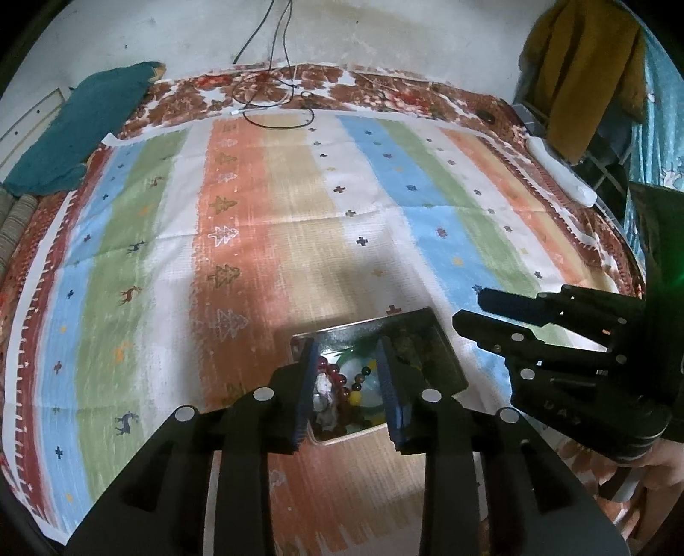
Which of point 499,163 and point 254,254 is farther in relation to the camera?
point 499,163

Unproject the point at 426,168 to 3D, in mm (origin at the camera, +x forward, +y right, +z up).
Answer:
(519, 174, 250)

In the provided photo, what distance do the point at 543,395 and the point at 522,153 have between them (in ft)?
3.668

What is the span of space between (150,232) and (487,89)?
144.7cm

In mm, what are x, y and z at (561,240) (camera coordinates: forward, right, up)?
(505, 555, 108)

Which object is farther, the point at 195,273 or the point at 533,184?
the point at 533,184

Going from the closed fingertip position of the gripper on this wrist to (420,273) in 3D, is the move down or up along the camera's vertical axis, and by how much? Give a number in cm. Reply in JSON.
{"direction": "up", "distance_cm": 4.7}

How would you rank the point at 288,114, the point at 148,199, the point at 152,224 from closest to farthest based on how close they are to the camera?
the point at 152,224
the point at 148,199
the point at 288,114

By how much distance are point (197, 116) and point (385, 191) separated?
0.551m

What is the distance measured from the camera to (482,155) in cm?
65.8

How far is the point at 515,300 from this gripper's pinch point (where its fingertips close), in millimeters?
117

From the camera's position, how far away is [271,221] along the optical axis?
35.5 centimetres

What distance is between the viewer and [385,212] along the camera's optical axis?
404 millimetres

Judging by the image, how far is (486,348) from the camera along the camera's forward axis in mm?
129

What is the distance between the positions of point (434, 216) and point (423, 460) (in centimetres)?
36.7

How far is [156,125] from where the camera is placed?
0.478m

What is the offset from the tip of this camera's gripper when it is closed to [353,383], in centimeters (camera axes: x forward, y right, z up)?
(11.4, 0.7, -6.4)

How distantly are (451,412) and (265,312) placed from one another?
24.0 centimetres

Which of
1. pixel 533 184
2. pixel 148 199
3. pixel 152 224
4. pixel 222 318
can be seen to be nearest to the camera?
pixel 222 318

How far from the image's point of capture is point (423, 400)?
0.247ft

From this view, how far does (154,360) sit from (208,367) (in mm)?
66

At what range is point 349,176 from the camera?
1.462ft

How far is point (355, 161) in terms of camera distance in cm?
47.8

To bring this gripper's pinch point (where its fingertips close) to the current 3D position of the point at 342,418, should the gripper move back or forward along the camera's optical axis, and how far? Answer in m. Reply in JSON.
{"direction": "forward", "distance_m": 0.095}

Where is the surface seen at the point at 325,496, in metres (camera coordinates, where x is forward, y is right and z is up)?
(0.176, -0.018, -0.190)

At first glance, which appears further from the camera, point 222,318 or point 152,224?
point 152,224

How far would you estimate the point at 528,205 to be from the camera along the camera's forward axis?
55.5 centimetres
